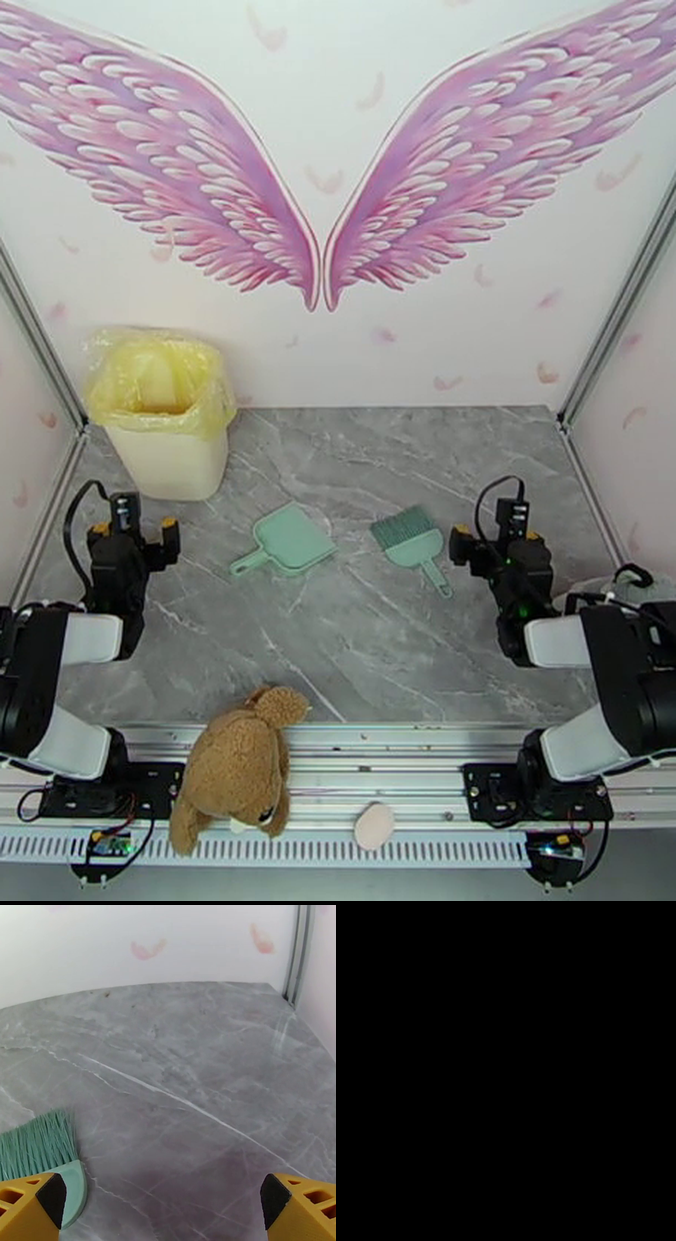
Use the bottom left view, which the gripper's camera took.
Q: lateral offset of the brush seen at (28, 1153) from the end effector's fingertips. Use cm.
left: 13.1cm
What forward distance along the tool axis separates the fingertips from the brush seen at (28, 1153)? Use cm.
7.4cm
